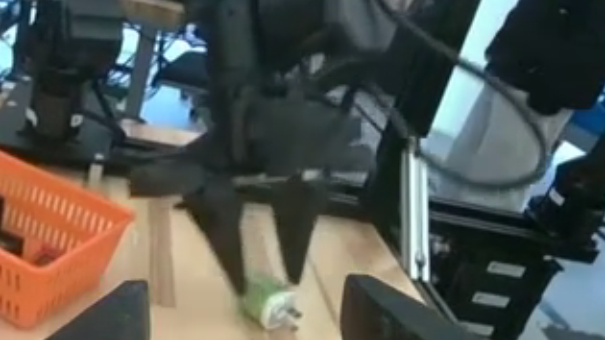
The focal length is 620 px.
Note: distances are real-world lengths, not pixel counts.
line length the point at (584, 273) to the point at (598, 285): 3.8 inches
line length the point at (500, 304) to the point at (413, 325): 29.1 inches
the point at (277, 14) distance from viewpoint: 16.0 inches
foreground pick, the point at (404, 246) vs the point at (413, 325): The point at (413, 325)
viewer distance to the point at (500, 304): 30.7 inches
viewer distance to the point at (381, 89): 26.8 inches
the point at (598, 285) distance to camera: 123.4 inches
the point at (584, 273) depth from viewpoint: 126.8 inches
